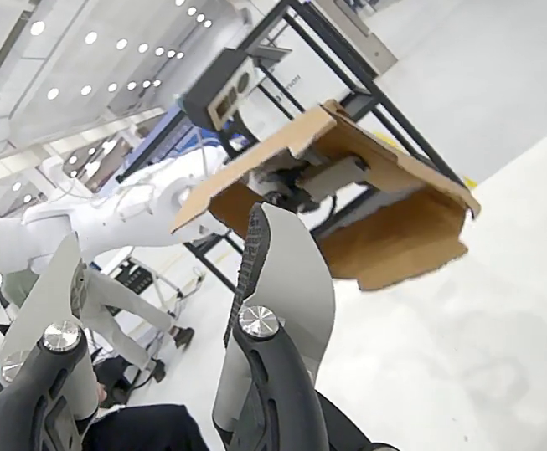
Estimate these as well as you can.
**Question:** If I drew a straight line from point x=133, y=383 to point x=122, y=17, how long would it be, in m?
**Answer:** 4.81

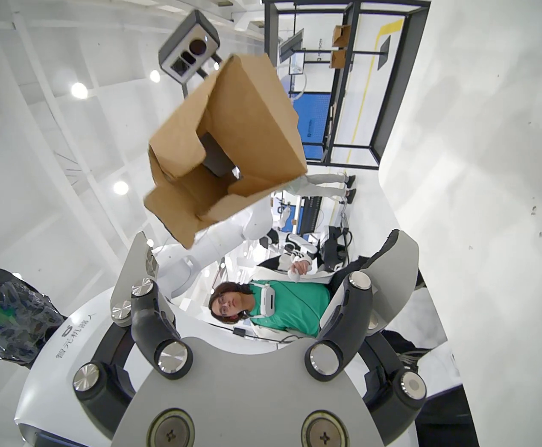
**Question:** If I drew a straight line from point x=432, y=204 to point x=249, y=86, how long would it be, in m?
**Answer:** 0.32

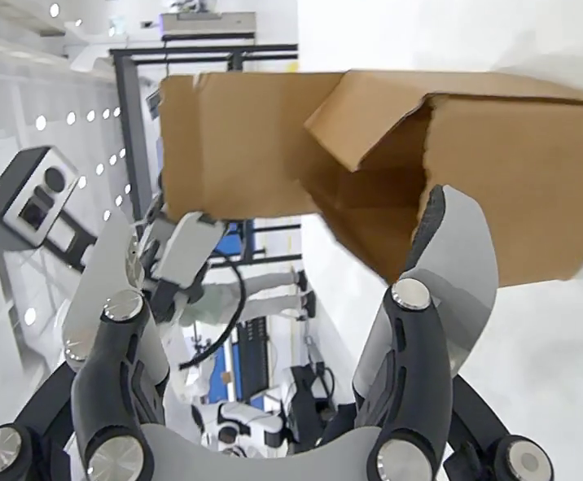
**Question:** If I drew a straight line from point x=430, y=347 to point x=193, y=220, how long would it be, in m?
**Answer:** 0.15

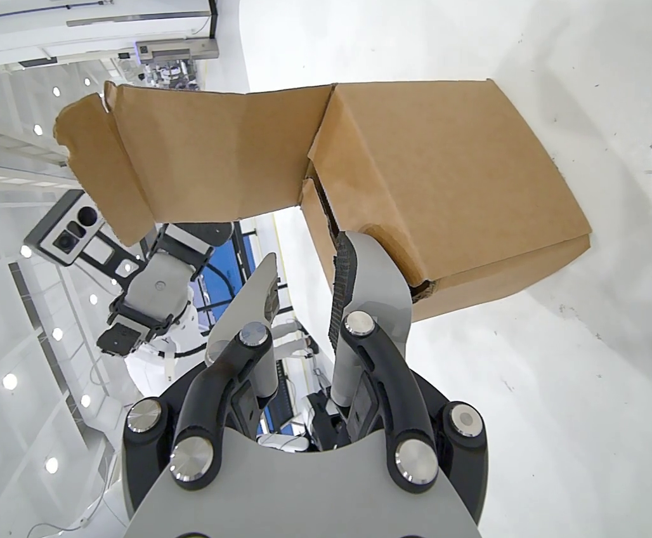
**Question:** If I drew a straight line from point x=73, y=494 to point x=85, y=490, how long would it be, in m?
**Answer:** 0.15

